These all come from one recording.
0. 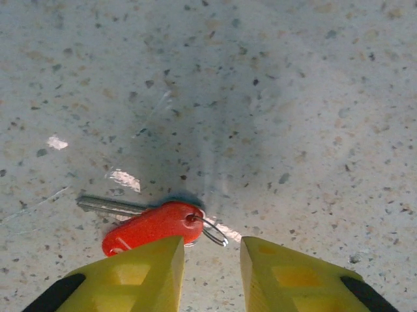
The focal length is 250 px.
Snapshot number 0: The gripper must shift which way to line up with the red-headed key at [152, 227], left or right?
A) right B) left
B) left
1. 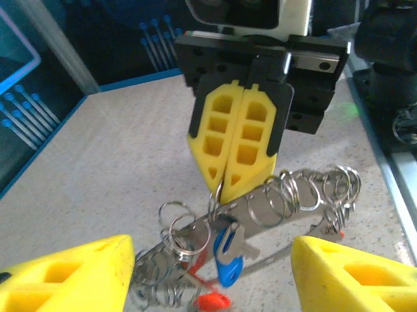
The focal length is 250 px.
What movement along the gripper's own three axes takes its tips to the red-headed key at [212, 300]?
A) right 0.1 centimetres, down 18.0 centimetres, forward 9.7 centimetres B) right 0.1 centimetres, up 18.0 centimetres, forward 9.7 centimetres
A) right 0.1 centimetres, down 18.0 centimetres, forward 9.7 centimetres
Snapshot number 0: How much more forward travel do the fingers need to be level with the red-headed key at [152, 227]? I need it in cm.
1.3 centimetres
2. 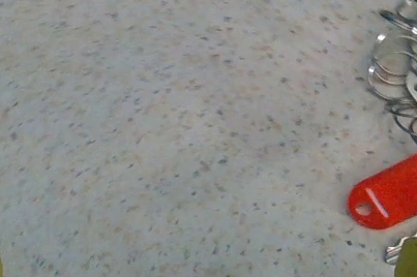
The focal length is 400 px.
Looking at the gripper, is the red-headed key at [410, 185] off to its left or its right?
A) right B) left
A) right
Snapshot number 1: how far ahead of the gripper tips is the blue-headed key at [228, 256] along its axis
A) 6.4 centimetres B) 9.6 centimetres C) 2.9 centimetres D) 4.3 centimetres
C) 2.9 centimetres
